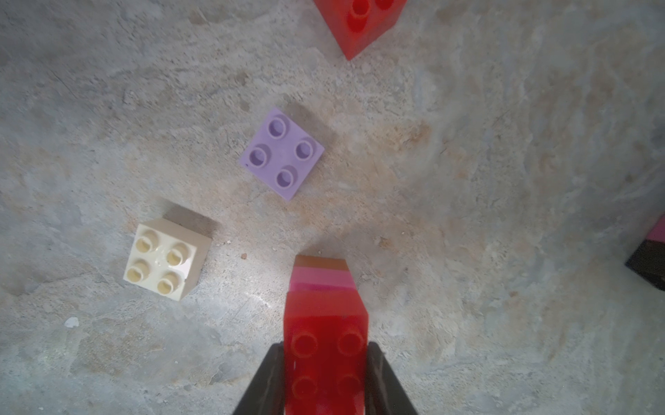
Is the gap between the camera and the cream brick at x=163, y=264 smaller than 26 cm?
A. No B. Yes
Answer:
B.
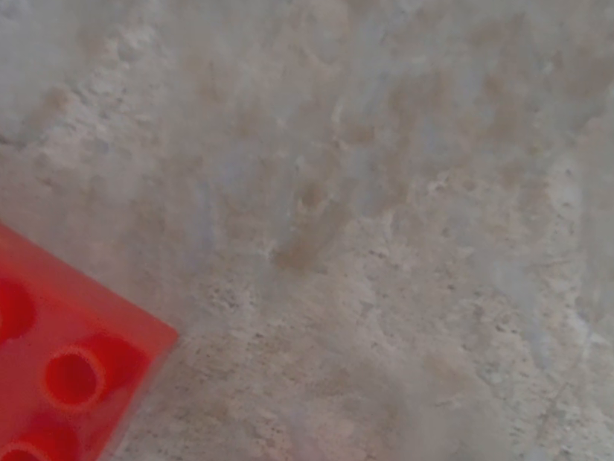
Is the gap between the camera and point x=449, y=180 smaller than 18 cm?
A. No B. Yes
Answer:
B.
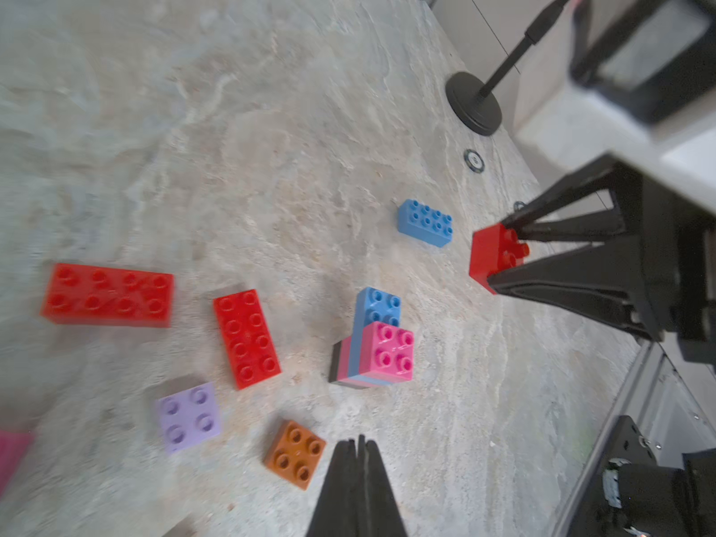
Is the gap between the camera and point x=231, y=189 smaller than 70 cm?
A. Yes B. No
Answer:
A.
